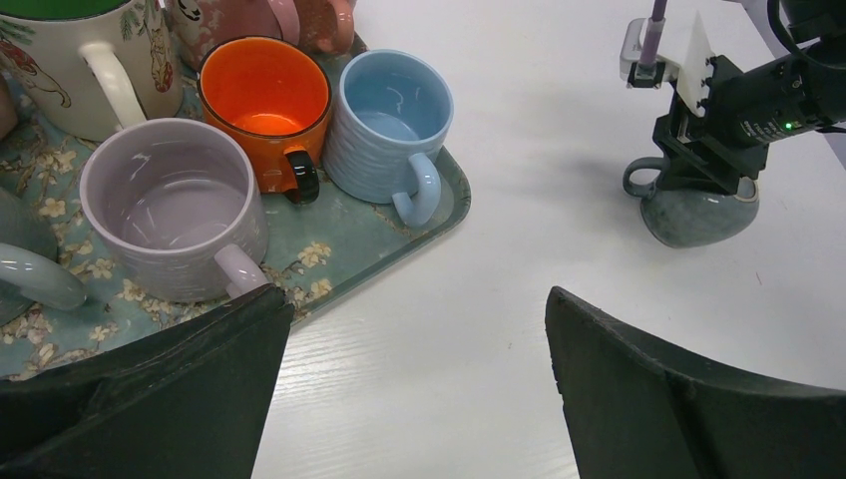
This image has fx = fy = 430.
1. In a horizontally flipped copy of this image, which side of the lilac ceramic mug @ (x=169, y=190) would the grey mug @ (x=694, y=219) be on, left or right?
left
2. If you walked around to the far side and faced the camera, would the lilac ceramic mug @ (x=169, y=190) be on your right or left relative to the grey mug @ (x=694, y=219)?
right
